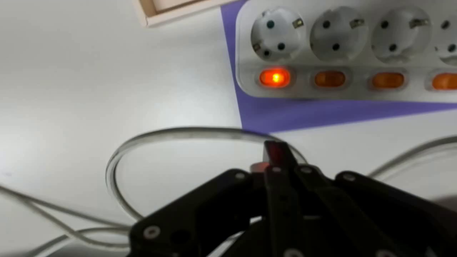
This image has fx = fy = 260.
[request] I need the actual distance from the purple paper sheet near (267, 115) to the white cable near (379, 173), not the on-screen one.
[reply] 129 mm
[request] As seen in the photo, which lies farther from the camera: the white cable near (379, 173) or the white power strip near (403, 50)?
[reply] the white cable
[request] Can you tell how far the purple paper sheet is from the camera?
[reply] 250 mm
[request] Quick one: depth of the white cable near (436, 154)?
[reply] 250 mm
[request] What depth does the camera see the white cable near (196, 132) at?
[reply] 264 mm
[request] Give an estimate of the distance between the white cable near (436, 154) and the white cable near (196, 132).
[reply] 232 mm
